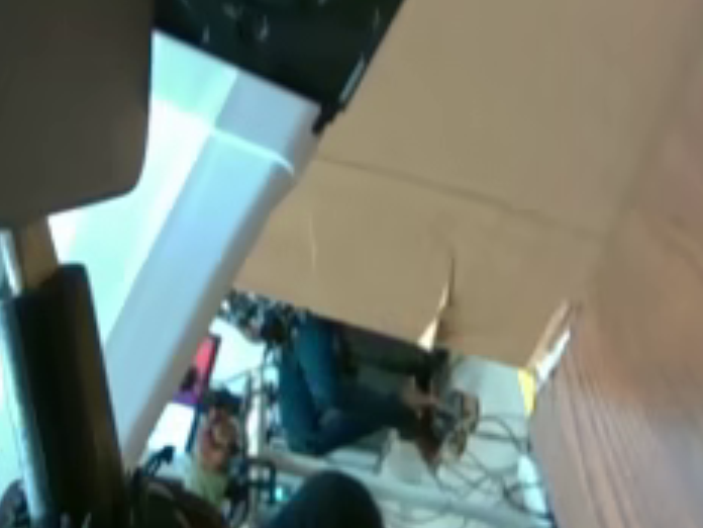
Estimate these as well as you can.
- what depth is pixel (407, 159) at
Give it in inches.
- Approximately 33.6 in.
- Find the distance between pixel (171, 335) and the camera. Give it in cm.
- Approximately 26.3 cm.
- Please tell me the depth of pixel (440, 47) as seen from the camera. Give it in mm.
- Approximately 811 mm.
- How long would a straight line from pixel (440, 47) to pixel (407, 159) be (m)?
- Approximately 0.098 m.
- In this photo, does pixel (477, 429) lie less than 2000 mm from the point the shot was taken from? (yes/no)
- No.
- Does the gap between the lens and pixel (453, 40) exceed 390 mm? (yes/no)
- Yes.
